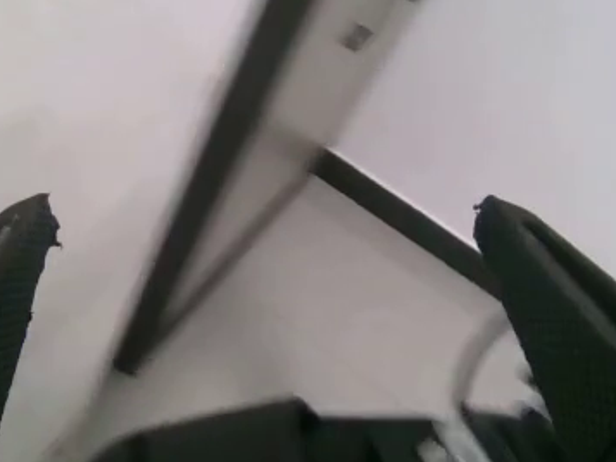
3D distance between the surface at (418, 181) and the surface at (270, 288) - 0.4 m.
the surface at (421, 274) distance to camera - 1.4 m.
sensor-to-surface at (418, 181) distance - 1.3 m.
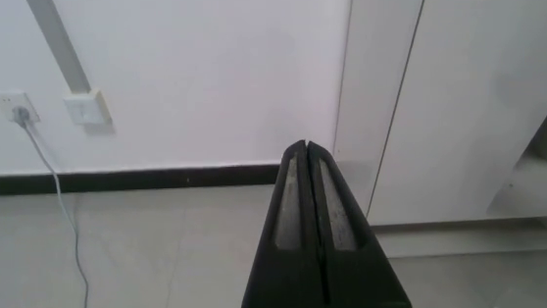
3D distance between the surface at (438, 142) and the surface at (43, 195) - 0.8 m.
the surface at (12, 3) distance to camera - 0.5 m.
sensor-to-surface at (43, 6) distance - 0.5 m.
